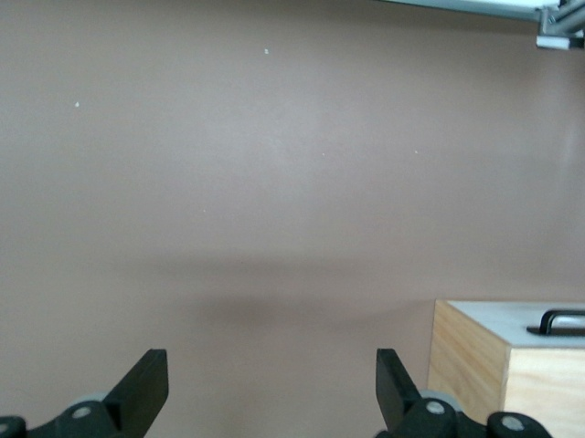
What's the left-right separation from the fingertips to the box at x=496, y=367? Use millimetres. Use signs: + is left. -281
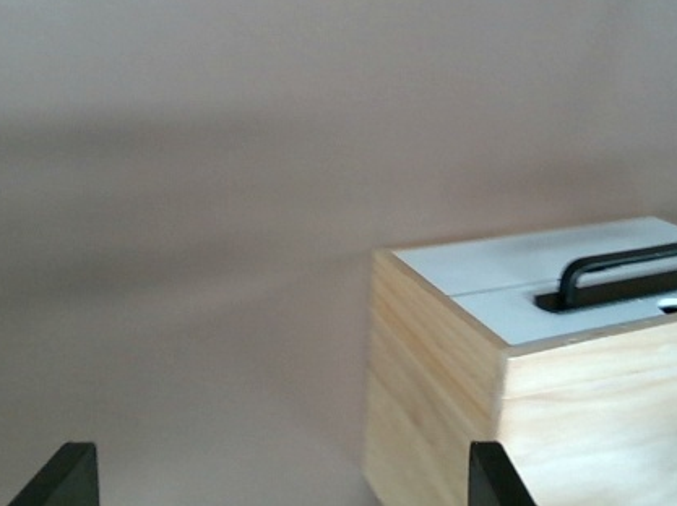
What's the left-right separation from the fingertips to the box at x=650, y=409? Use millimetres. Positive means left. -258
